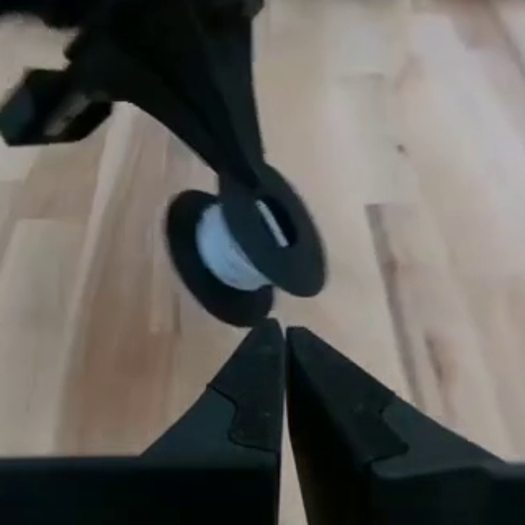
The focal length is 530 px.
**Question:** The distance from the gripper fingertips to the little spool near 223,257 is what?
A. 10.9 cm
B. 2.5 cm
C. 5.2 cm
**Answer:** A

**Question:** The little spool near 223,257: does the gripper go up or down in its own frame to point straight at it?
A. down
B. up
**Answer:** A

